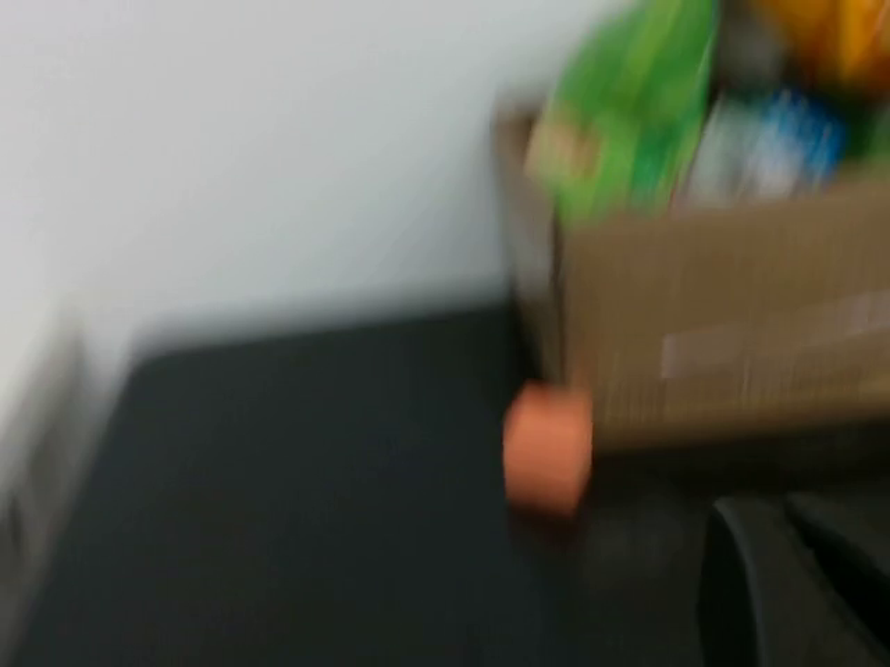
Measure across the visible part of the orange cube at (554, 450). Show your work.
Physical size ≈ 4.5 cm
Edge pixels: (504, 450), (591, 450)
Size in pixels = 591 - 504 = 87 px
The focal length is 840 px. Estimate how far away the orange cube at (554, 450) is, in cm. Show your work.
Depth = focal length * physical size / size in pixels = 840 * 4.5 / 87 = 43.4 cm
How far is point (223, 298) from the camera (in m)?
0.64
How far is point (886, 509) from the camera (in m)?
0.38
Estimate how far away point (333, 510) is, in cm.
41.4
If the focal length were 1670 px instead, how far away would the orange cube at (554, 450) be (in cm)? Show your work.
Depth = focal length * physical size / size in pixels = 1670 * 4.5 / 87 = 86.4 cm
